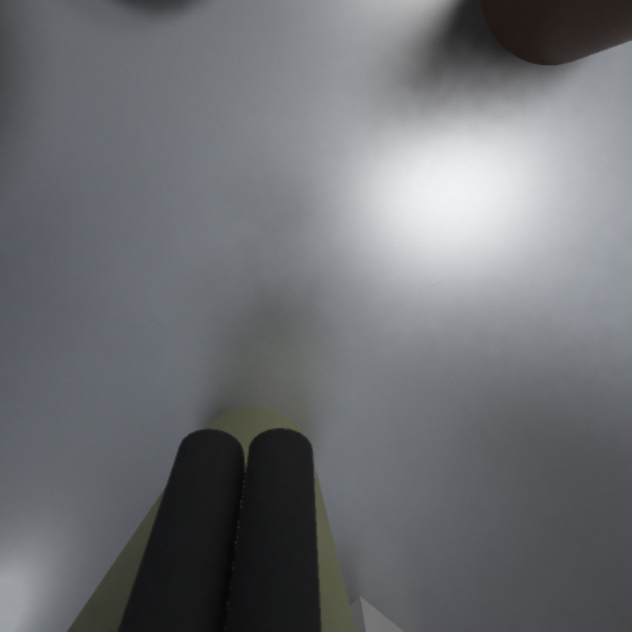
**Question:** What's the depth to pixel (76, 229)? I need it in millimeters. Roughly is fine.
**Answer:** 144 millimetres

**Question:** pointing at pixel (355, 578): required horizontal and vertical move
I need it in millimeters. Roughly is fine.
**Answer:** right by 33 millimetres and down by 117 millimetres

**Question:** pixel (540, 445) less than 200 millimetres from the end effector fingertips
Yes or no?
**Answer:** yes

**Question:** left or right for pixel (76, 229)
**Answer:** left

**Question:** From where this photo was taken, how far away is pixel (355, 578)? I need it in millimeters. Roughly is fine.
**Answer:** 176 millimetres

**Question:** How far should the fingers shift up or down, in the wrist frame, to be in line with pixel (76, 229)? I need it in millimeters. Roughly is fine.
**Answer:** up by 23 millimetres

